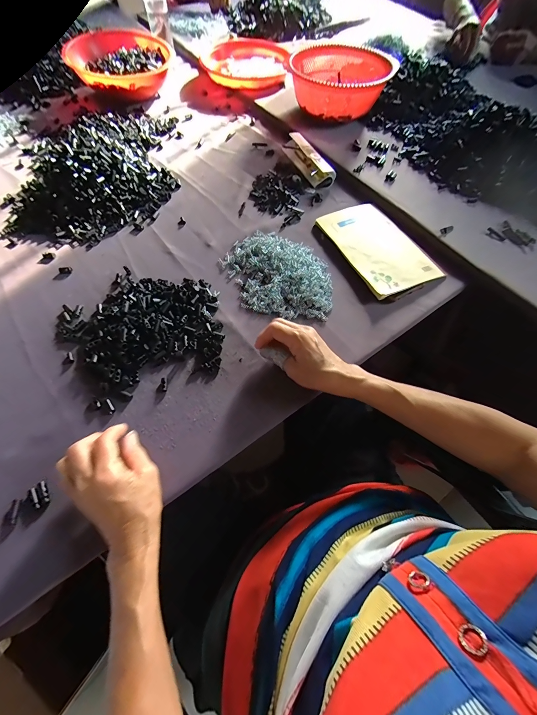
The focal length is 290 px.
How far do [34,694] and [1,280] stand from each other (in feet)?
2.351

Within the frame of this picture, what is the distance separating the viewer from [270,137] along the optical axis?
68.9 cm

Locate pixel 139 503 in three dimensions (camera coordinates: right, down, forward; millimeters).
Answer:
(-125, 142, 278)

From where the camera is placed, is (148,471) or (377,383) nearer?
(148,471)

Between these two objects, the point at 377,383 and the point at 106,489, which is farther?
the point at 377,383

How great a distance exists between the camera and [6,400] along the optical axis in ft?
1.226

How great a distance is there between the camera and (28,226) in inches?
20.48

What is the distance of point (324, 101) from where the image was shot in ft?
2.078

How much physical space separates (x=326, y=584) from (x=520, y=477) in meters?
0.230

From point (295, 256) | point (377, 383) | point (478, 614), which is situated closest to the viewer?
point (478, 614)

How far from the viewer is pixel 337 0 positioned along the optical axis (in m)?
1.259

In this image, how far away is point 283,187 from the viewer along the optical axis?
58.0cm

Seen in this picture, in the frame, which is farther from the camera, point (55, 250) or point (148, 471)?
point (55, 250)

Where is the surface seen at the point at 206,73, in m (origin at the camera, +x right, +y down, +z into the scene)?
(-0.180, -0.827, 0.832)

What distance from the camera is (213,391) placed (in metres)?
0.386

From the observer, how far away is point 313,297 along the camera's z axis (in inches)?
17.68

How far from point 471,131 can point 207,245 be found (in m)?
0.582

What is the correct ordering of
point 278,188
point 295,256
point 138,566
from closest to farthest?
1. point 138,566
2. point 295,256
3. point 278,188

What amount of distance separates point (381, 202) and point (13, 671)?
3.624 ft

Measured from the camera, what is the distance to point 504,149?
572 mm

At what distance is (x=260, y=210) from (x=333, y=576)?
581 millimetres

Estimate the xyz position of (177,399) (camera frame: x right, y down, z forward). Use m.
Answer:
(-0.121, 0.056, 0.381)

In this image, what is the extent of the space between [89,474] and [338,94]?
81.9 centimetres
